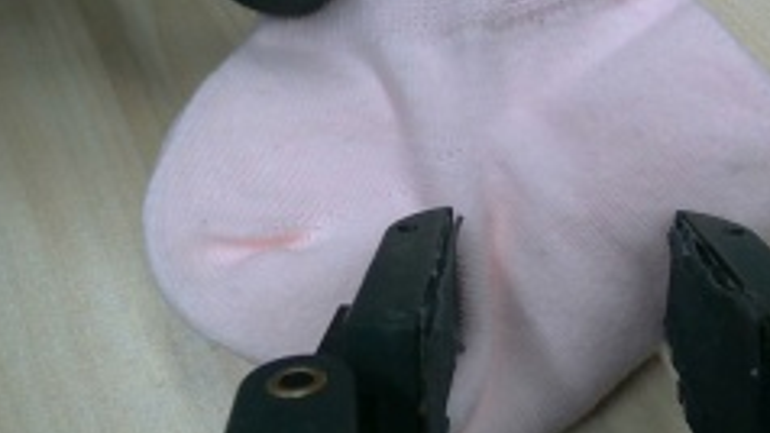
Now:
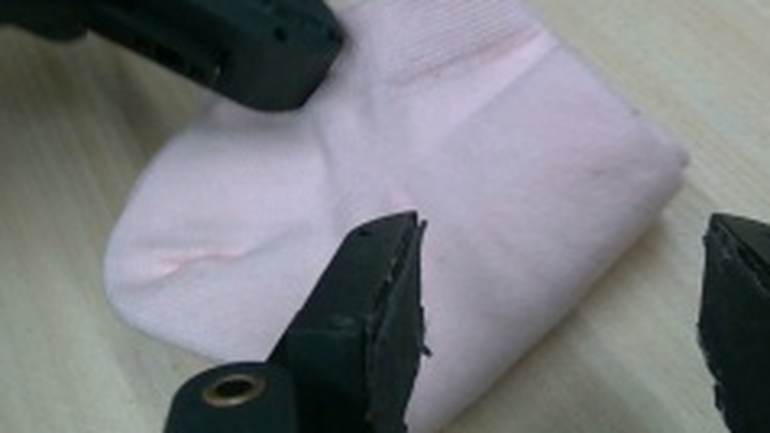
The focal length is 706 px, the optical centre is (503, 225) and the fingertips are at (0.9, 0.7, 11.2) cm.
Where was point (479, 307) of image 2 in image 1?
[587, 310]
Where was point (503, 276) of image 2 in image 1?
[615, 277]
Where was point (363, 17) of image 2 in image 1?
out of view
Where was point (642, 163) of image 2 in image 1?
out of view
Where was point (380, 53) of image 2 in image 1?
out of view
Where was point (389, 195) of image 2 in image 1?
[483, 171]
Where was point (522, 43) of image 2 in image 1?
out of view
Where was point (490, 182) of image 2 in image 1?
[605, 166]
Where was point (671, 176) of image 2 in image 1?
out of view
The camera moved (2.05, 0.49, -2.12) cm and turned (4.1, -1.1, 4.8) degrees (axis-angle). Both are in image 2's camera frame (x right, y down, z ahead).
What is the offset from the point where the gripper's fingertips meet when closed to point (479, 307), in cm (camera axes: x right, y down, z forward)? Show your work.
Same point in image 1: (587, 310)
Lens distortion: small
With the camera's turn undone = (587, 310) rotated by (-4.1, 1.1, -4.8) degrees = (611, 354)
Shift in x = 611 − 479 = 132 px
Pixels from centre = 611 − 503 = 108 px
Depth = (focal length × move right − pixels from centre × move ahead) / shift = (706 × 2.05 − 108 × (-2.12)) / 132 = (1447.3 − (-228.96)) / 132 = 1676.26 / 132 = 12.7 cm
Right of the camera = (x − centre x) × depth / focal length = (479 − 503) × 12.7 / 706 = -0.4 cm
Down from the camera = (y − centre y) × depth / focal length = (307 − 225) × 12.7 / 706 = 1.5 cm
Offset = (right, down, depth) − fingertips = (-0.4, 1.5, 12.7) − (0.9, 0.7, 11.2) = (-1.3, 0.8, 1.5) cm
Between the fingers? maybe
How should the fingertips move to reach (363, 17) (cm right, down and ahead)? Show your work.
Same point in image 1: out of view, so can't triangulate
Depth ≈ 14.1 cm
Right of the camera = (x − centre x) × depth / focal length = (363 − 503) × 14.1 / 706 = -2.8 cm
Down from the camera = (y − centre y) × depth / focal length = (17 − 225) × 14.1 / 706 = -4.2 cm
Offset = (right, down, depth) − fingertips = (-2.8, -4.2, 14.1) − (0.9, 0.7, 11.2) = (-3.7, -4.9, 2.9) cm
Between the fingers? no
